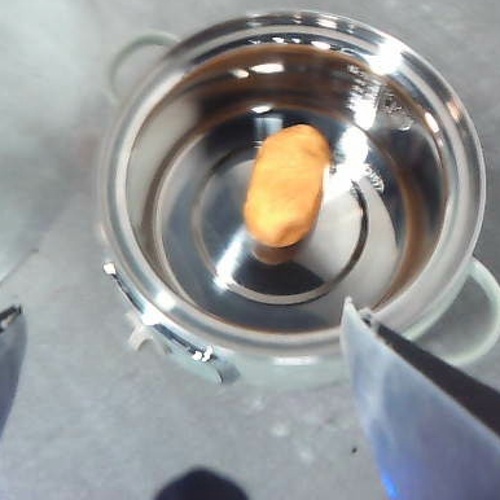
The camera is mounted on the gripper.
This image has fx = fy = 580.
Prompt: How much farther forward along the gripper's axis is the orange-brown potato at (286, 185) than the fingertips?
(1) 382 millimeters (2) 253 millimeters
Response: 2

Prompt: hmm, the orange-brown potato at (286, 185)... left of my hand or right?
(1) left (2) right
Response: 2

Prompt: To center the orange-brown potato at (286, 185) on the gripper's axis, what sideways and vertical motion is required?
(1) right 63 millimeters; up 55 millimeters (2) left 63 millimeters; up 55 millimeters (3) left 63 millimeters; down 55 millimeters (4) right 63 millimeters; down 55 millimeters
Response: 4

